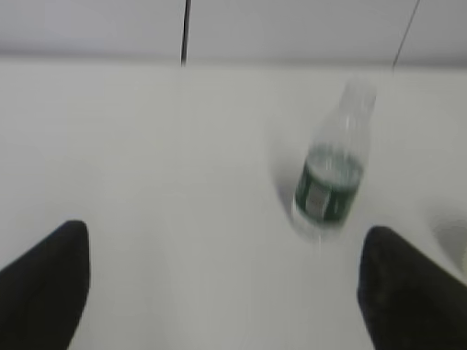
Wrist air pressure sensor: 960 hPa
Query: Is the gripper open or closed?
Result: The gripper is open.
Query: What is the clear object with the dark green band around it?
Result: A bottle.
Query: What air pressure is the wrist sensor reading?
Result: The wrist sensor reads 960 hPa.
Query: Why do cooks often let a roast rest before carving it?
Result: Resting helps the meat hold on to its juices when it is cut.
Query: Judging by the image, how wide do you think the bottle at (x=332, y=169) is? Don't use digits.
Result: six centimetres
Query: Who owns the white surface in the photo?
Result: Can't tell from the photo.
